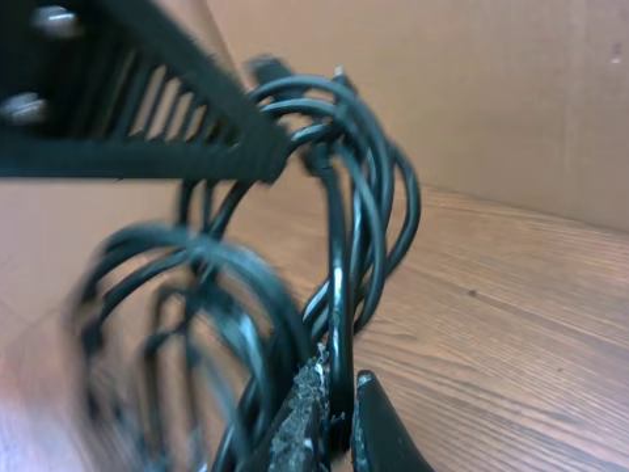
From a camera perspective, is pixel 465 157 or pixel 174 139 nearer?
pixel 174 139

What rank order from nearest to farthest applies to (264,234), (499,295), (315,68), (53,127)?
1. (53,127)
2. (499,295)
3. (315,68)
4. (264,234)

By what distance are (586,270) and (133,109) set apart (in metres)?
0.533

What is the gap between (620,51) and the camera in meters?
0.385

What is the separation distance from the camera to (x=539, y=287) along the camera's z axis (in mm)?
493

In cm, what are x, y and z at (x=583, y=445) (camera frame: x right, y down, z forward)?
(24.4, 19.0, 36.3)

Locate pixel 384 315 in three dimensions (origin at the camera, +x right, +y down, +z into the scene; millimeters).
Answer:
(93, 104, 553)

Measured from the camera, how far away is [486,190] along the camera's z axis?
62.6 centimetres

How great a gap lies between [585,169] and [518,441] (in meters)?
0.323

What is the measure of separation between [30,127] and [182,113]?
34 mm

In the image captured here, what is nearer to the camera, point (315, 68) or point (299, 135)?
point (299, 135)

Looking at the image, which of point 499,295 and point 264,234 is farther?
point 264,234

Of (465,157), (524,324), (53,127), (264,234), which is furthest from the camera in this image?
(264,234)

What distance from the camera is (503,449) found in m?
0.387

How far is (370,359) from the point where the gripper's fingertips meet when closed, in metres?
0.440

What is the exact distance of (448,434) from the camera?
16.40 inches

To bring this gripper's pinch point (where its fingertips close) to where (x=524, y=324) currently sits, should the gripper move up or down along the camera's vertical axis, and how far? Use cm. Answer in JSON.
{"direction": "down", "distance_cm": 6.7}

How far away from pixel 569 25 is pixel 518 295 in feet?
0.982

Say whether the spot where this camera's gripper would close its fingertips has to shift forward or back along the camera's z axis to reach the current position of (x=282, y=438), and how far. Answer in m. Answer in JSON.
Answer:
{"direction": "back", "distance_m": 0.030}

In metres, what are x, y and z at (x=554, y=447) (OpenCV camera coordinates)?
(0.221, 0.195, 0.371)

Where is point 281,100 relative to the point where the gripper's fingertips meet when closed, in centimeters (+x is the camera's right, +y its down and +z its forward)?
(-1.8, -7.7, 4.0)

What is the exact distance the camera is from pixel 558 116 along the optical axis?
471mm

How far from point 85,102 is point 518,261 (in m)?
0.535

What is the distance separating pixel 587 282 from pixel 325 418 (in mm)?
511

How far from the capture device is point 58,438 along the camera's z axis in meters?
0.622

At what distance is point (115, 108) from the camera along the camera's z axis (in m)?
0.110

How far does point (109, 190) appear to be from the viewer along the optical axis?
890 mm
